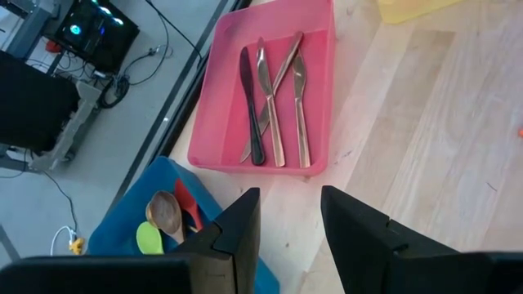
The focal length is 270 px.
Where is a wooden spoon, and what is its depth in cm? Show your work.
Location: (164, 209)
Opposite edges: (160, 229), (178, 205)
Size in pixels = √((178 − 160)² + (229 − 205)²) = 30 px
Real size ≈ 4.7 cm
Depth = focal length × real size ÷ size in pixels = 270 × 4.7 ÷ 30 = 42.3 cm
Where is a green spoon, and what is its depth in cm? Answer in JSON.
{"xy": [148, 233], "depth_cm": 40.8}
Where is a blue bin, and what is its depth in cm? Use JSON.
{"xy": [113, 237], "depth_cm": 40.8}
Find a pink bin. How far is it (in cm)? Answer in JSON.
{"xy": [271, 20], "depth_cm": 41.7}
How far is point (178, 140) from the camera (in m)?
0.462
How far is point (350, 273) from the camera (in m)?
0.079
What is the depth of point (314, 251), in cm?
31.8
